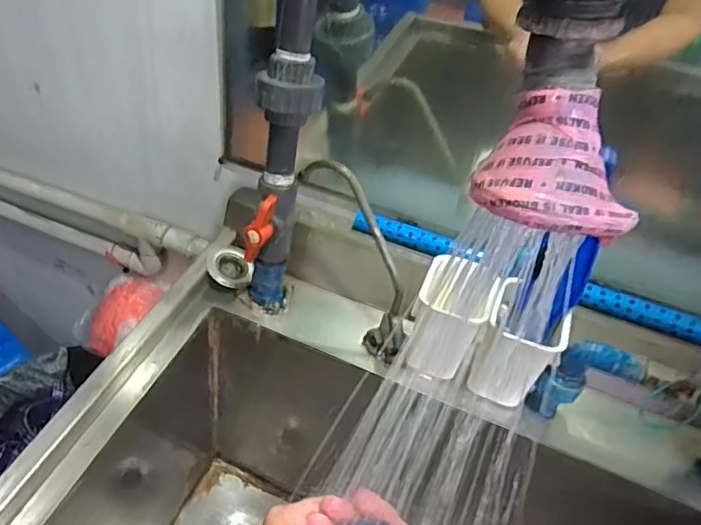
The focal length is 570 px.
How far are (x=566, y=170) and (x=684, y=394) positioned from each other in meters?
0.42

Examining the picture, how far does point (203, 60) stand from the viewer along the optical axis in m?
0.71

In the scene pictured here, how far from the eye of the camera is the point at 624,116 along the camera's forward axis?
1579 millimetres

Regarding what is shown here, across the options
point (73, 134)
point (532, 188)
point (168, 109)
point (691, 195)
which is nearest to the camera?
point (532, 188)

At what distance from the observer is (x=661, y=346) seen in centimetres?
70.0

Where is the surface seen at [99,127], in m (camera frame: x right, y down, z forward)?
(-0.397, -0.214, 0.841)

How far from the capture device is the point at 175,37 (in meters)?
0.70

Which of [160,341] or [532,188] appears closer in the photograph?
[532,188]

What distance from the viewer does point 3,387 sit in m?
0.93

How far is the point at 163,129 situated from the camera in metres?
0.81

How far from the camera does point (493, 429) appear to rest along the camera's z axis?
0.69 m

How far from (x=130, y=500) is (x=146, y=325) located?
1.520 feet

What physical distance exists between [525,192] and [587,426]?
0.49m

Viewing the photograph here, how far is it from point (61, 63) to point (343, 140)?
17.20 inches

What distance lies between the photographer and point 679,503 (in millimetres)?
653

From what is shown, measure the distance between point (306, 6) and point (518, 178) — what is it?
14.79 inches

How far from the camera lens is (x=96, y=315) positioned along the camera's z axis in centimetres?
96.9

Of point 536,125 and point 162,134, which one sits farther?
point 162,134

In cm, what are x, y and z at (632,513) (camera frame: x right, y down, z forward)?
(29.9, 27.8, 70.7)

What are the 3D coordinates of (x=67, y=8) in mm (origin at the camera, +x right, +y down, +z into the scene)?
(-391, -354, 730)

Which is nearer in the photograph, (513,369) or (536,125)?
(536,125)

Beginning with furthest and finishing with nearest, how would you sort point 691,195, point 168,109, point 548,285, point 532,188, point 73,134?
point 691,195, point 73,134, point 168,109, point 548,285, point 532,188

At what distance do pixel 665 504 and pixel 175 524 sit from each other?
0.64 m
